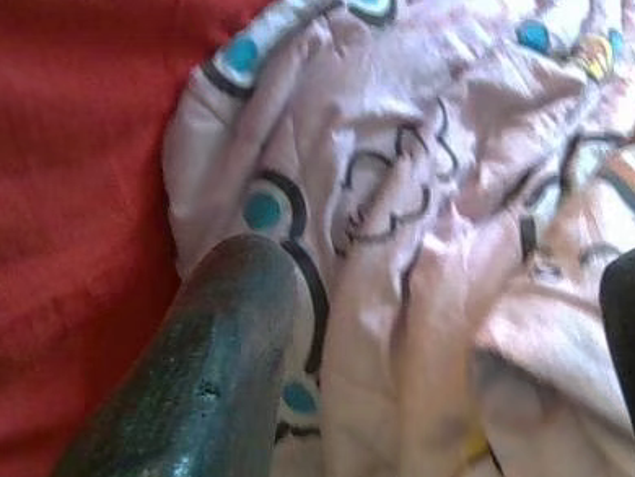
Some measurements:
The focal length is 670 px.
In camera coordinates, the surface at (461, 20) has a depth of 40.7 cm.
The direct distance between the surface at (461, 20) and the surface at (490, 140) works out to 8.7 cm.
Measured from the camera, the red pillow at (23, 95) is 29.5 cm away.
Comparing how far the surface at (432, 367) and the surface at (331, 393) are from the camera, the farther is the surface at (331, 393).
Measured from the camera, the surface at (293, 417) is 39.4 cm away.
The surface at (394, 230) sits 35.5 cm from the camera.
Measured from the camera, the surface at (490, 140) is 37.9 cm away.
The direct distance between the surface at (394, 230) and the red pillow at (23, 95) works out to 18.7 cm.
